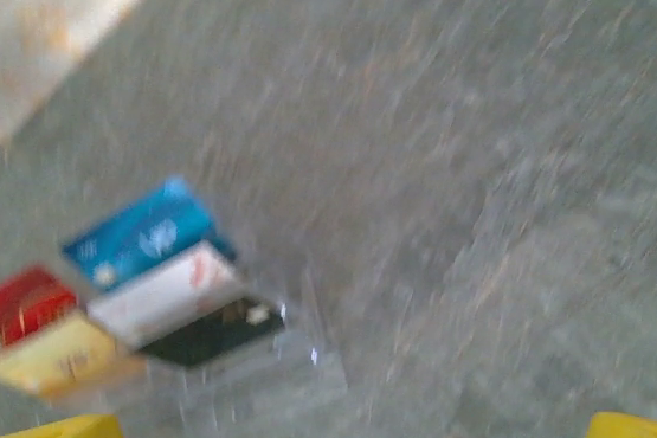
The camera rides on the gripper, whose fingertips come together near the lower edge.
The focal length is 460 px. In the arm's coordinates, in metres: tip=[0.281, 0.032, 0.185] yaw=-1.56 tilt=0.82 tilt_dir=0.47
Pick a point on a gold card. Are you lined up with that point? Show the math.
Gold card: pixel (70, 356)
Spot straight below the gripper: (491, 405)
Gap right in the picture: about -0.227 m
Gap up in the picture: about 0.024 m
Picture right, in the arm's axes = (cos(yaw), sin(yaw)) = (cos(-1.56), sin(-1.56)) = (0.011, -1.000)
Picture up, in the arm's axes = (-sin(yaw), cos(yaw)) = (1.000, 0.011)
Move = gap right * picture right + gap up * picture up = -0.227 * (0.011, -1.000) + 0.024 * (1.000, 0.011) = (0.022, 0.227) m
New position = tip + move = (0.281, 0.032) + (0.022, 0.227) = (0.303, 0.259) m
Distance to move = sqrt(0.022^2 + 0.227^2) = 0.228 m
Lined up (within 0.02 m)? 0.228 >= 0.02, so no
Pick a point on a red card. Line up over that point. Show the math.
Red card: pixel (26, 303)
Spot straight below the gripper: (491, 405)
Gap right in the picture: about -0.238 m
Gap up in the picture: about 0.054 m
Picture right, in the arm's axes = (cos(yaw), sin(yaw)) = (cos(-1.56), sin(-1.56)) = (0.011, -1.000)
Picture up, in the arm's axes = (-sin(yaw), cos(yaw)) = (1.000, 0.011)
Move = gap right * picture right + gap up * picture up = -0.238 * (0.011, -1.000) + 0.054 * (1.000, 0.011) = (0.051, 0.239) m
New position = tip + move = (0.281, 0.032) + (0.051, 0.239) = (0.332, 0.271) m
Distance to move = sqrt(0.051^2 + 0.239^2) = 0.244 m
Lined up before moving (within 0.02 m)? 0.244 >= 0.02, so no
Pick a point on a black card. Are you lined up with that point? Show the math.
Black card: pixel (246, 319)
Spot straight below the gripper: (491, 405)
Gap right in the picture: about -0.119 m
Gap up in the picture: about 0.045 m
Picture right, in the arm's axes = (cos(yaw), sin(yaw)) = (cos(-1.56), sin(-1.56)) = (0.011, -1.000)
Picture up, in the arm's axes = (-sin(yaw), cos(yaw)) = (1.000, 0.011)
Move = gap right * picture right + gap up * picture up = -0.119 * (0.011, -1.000) + 0.045 * (1.000, 0.011) = (0.044, 0.119) m
New position = tip + move = (0.281, 0.032) + (0.044, 0.119) = (0.325, 0.151) m
Distance to move = sqrt(0.044^2 + 0.119^2) = 0.127 m
Lined up (within 0.02 m)? 0.127 >= 0.02, so no
